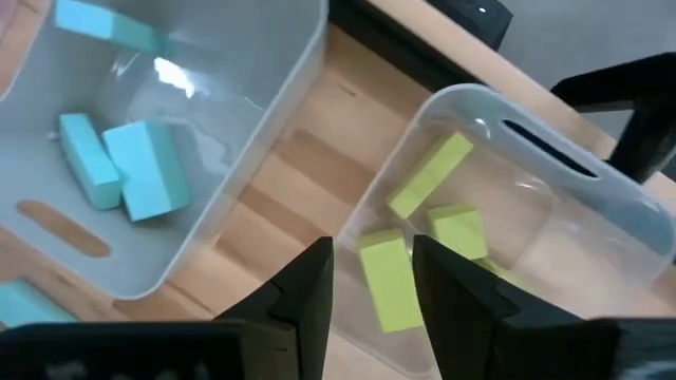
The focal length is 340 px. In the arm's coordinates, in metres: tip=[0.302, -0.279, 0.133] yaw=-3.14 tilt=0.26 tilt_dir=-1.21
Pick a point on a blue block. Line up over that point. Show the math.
Blue block: at (139, 144)
Going straight down, the gripper lands at: (377, 195)
Error right in the picture ≈ -0.152 m
Error up in the picture ≈ 0.035 m
Picture right, in the arm's axes = (cos(yaw), sin(yaw)) = (cos(-3.14), sin(-3.14)) = (-1.000, -0.002)
Picture up, in the arm's axes = (-sin(yaw), cos(yaw)) = (0.002, -1.000)
Move = error right * picture right + error up * picture up = -0.152 * (-1.000, -0.002) + 0.035 * (0.002, -1.000) = (0.152, -0.035) m
New position = tip + move = (0.302, -0.279) + (0.152, -0.035) = (0.454, -0.314) m
Distance to move = sqrt(0.152^2 + (-0.035)^2) = 0.156 m
Lined up before the move (within 0.02 m)? 0.156 >= 0.02, so no
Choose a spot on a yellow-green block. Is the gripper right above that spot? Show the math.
Yellow-green block: at (451, 148)
Going straight down, the gripper lands at: (377, 195)
Error right in the picture ≈ 0.044 m
Error up in the picture ≈ 0.034 m
Picture right, in the arm's axes = (cos(yaw), sin(yaw)) = (cos(-3.14), sin(-3.14)) = (-1.000, -0.002)
Picture up, in the arm's axes = (-sin(yaw), cos(yaw)) = (0.002, -1.000)
Move = error right * picture right + error up * picture up = 0.044 * (-1.000, -0.002) + 0.034 * (0.002, -1.000) = (-0.044, -0.034) m
New position = tip + move = (0.302, -0.279) + (-0.044, -0.034) = (0.258, -0.313) m
Distance to move = sqrt((-0.044)^2 + (-0.034)^2) = 0.056 m
Lined up (within 0.02 m)? 0.056 >= 0.02, so no
